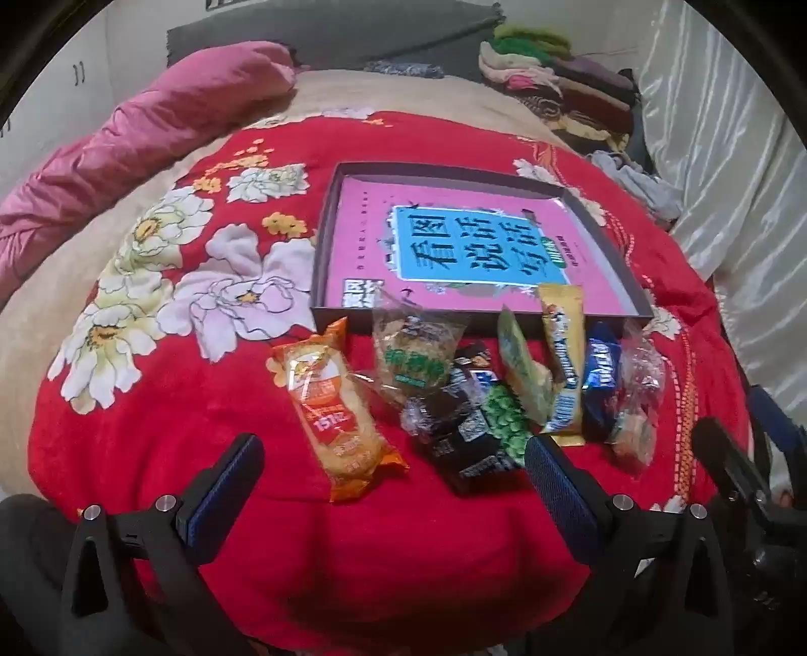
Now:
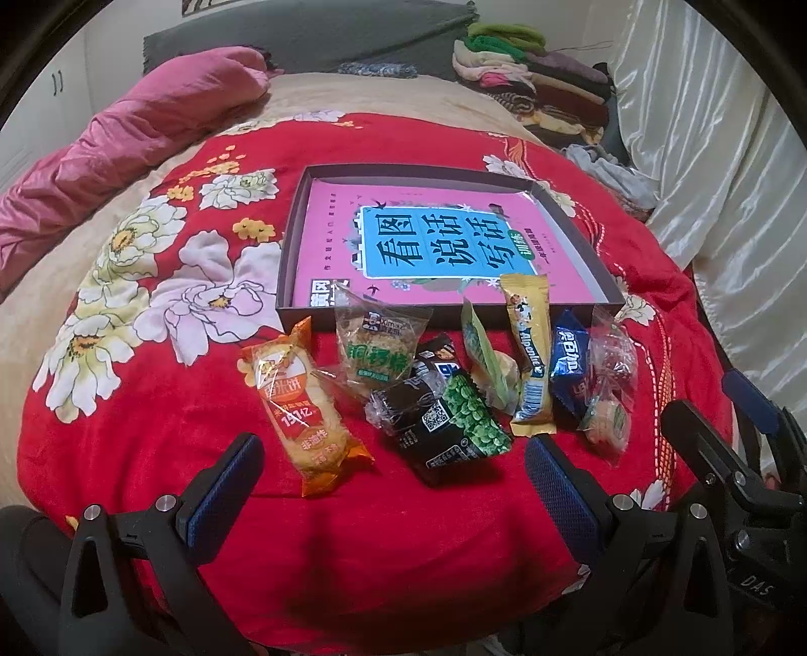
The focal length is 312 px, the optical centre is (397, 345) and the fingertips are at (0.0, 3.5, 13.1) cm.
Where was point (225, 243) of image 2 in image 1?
[254, 237]
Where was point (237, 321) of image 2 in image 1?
[267, 318]
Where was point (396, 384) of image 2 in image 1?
[434, 392]
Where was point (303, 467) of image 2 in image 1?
[334, 473]
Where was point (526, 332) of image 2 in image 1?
[562, 342]
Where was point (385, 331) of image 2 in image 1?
[424, 336]
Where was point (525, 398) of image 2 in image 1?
[556, 409]
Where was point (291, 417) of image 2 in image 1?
[325, 421]
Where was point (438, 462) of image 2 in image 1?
[472, 473]
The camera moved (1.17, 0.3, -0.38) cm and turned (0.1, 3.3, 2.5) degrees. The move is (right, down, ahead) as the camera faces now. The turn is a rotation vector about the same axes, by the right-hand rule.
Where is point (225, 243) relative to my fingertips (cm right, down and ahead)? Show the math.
In image 1: (254, 237)
Lens distortion: too large to triangulate
Estimated depth ~ 25.2 cm
Right of the camera ~ -16.4 cm
Down from the camera ~ -9.6 cm
Offset = (right, down, depth) - fingertips = (-16.4, -9.6, 25.2) - (0.0, 3.5, 13.1) = (-16.4, -13.1, 12.1) cm
Between the fingers? no
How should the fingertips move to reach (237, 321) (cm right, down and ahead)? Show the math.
In image 1: (267, 318)
Lens distortion: too large to triangulate
Estimated depth ~ 19.8 cm
Right of the camera ~ -11.2 cm
Down from the camera ~ -1.7 cm
Offset = (right, down, depth) - fingertips = (-11.2, -1.7, 19.8) - (0.0, 3.5, 13.1) = (-11.2, -5.2, 6.7) cm
Between the fingers? no
